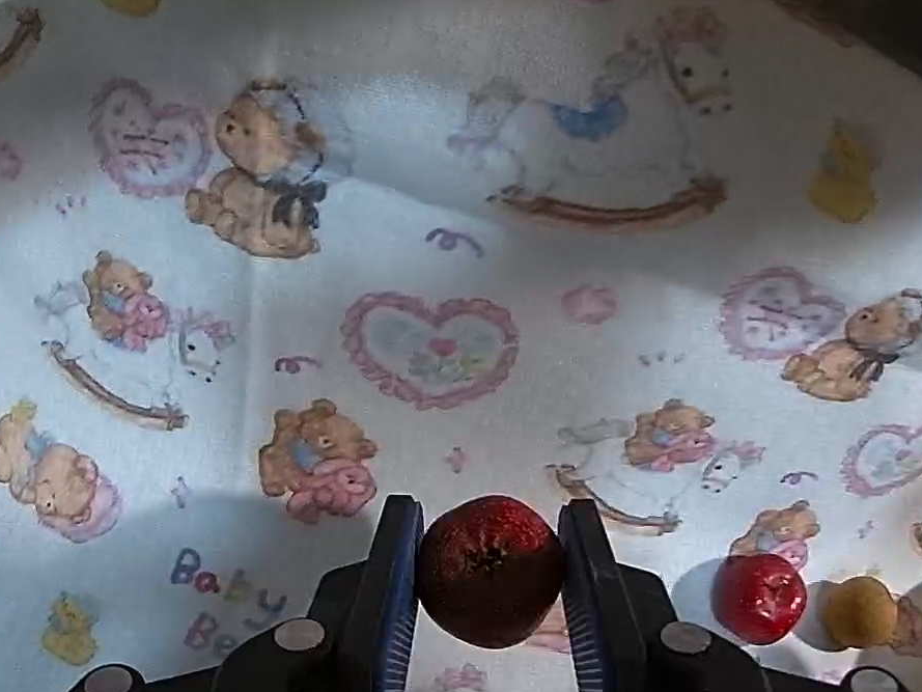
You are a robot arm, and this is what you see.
Input: I need to know whether the dark red fruit at (491, 570) is too wide for fingers that open to 1.1 centimeters. Is it? Answer in JSON.
Output: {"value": true}
Input: Ignoring horizontal offset, is the baby-bear printed cloth at (382, 241) down or up from the dark red fruit at (491, 570) in the frame? Answer in JSON.
Output: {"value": "up"}
